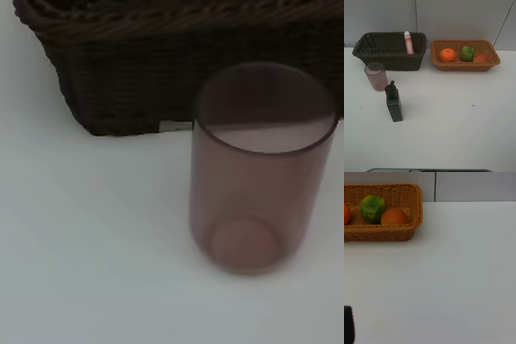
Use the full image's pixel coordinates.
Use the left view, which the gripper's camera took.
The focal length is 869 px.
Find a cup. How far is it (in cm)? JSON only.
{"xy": [259, 166], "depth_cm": 39.8}
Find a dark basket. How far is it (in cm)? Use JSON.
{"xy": [264, 33], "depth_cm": 48.8}
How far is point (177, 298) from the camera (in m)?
0.473
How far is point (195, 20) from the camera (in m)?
0.467
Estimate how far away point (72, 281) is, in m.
0.483
